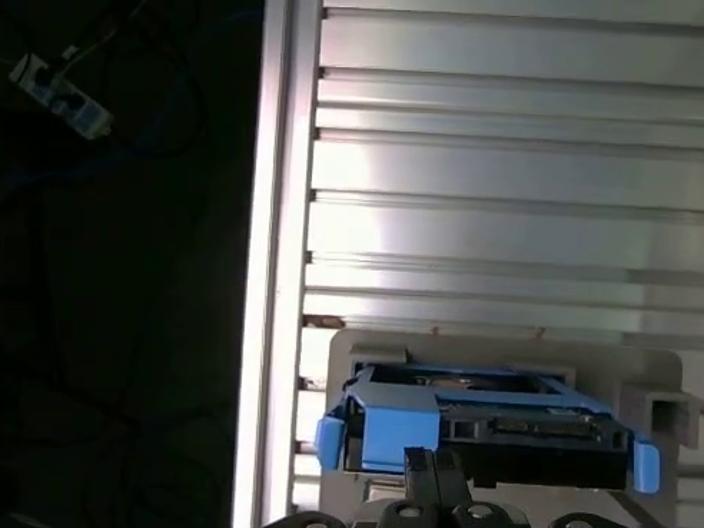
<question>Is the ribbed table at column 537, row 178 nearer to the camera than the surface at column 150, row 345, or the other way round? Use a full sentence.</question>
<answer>In the depth comparison of the surface at column 150, row 345 and the ribbed table at column 537, row 178, the closer one is the ribbed table at column 537, row 178.</answer>
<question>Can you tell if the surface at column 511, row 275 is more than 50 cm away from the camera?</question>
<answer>no</answer>
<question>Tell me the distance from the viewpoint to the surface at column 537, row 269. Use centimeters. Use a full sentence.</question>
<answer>Along the camera's viewing axis, the surface at column 537, row 269 is 34.9 cm out.</answer>
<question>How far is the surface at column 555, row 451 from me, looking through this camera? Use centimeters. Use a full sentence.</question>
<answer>Seen from the camera, the surface at column 555, row 451 lies at a depth of 19.5 cm.</answer>
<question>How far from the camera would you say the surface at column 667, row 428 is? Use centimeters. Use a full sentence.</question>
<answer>The estimated depth of the surface at column 667, row 428 from the camera is 31.3 cm.</answer>
